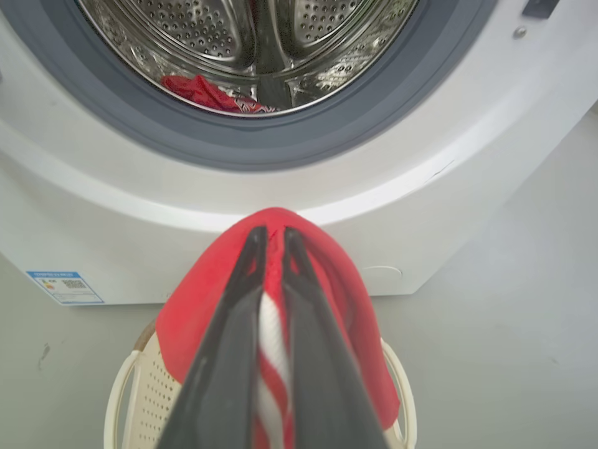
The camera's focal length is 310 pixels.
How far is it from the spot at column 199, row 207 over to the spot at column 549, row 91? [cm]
34.8 centimeters.
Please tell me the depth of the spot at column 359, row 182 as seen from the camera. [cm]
34.3 centimeters.
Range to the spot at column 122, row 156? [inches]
11.1 inches.
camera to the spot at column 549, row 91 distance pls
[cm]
25.4 centimeters.
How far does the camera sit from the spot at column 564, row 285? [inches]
26.1 inches.
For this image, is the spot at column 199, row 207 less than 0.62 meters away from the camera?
Yes.
